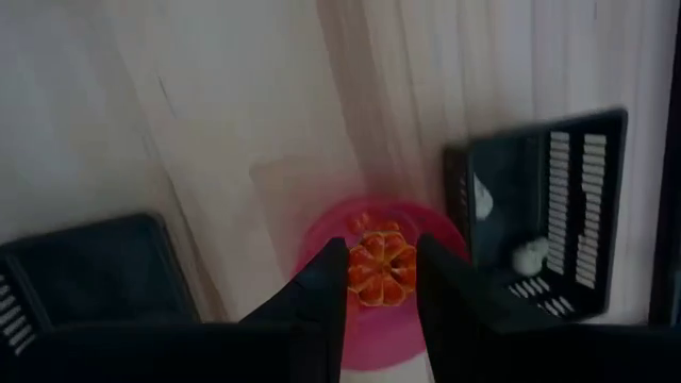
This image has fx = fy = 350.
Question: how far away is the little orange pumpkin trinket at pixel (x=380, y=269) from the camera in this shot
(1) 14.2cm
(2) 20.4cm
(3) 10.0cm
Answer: (3) 10.0cm

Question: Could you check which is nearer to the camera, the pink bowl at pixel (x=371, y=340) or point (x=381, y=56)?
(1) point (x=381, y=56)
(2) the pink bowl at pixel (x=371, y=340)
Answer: (1) point (x=381, y=56)

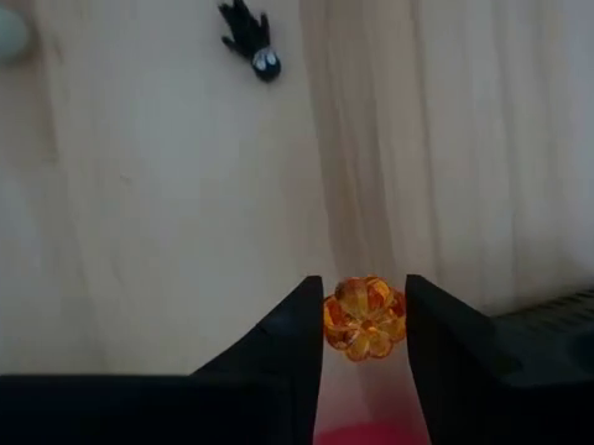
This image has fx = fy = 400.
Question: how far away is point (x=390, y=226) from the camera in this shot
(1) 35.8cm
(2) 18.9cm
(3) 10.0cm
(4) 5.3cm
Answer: (2) 18.9cm

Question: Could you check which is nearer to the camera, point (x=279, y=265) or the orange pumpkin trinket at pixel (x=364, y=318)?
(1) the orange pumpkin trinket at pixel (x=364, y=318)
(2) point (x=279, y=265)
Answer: (1) the orange pumpkin trinket at pixel (x=364, y=318)

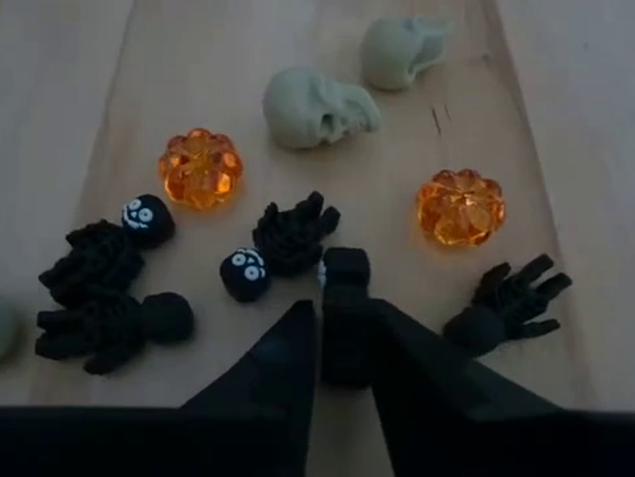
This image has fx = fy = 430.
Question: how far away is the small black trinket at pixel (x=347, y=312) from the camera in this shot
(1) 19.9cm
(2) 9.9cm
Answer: (2) 9.9cm

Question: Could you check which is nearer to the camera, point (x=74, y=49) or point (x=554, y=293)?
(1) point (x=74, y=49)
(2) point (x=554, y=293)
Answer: (2) point (x=554, y=293)

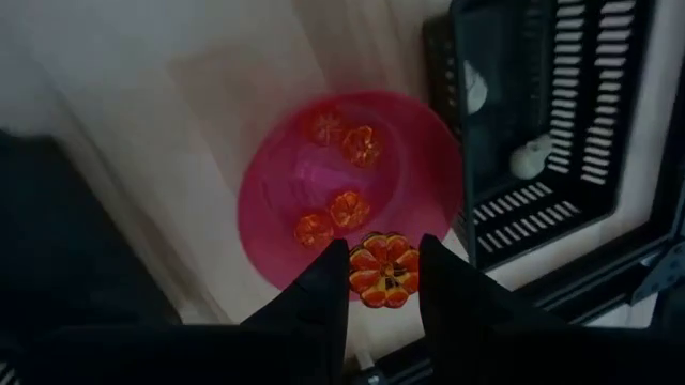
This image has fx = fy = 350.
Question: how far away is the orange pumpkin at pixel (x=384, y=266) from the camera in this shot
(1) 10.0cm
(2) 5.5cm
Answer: (1) 10.0cm

